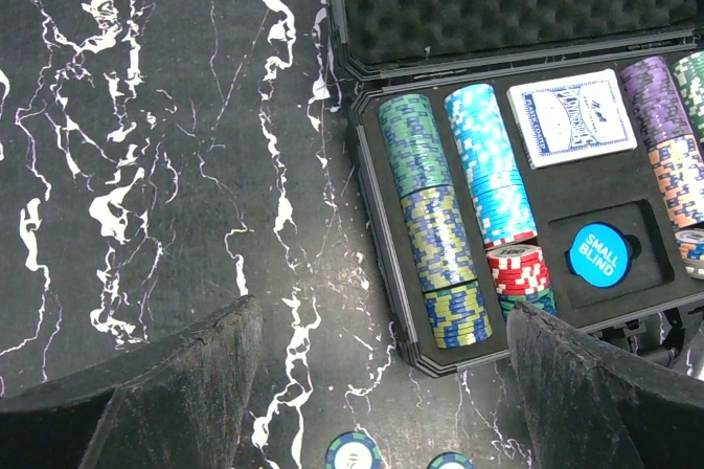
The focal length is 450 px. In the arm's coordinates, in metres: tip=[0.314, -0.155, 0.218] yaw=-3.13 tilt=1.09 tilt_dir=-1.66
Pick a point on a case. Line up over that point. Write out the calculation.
Case: pixel (599, 188)
Where the gripper would land: (337, 331)
Error right in the image ≈ 0.191 m
Error up in the image ≈ 0.106 m
Image right, in the arm's axes = (cos(yaw), sin(yaw)) = (cos(-3.13), sin(-3.13)) = (-1.000, -0.012)
Image up, in the arm's axes = (-sin(yaw), cos(yaw)) = (0.012, -1.000)
Move = error right × image right + error up × image up = 0.191 × (-1.000, -0.012) + 0.106 × (0.012, -1.000) = (-0.190, -0.108) m
Goal = tip + move = (0.314, -0.155) + (-0.190, -0.108) = (0.124, -0.263) m
Length of the move = √((-0.190)² + (-0.108)²) = 0.219 m
Lined up before the move (within 0.02 m)? 0.219 ≥ 0.02, so no
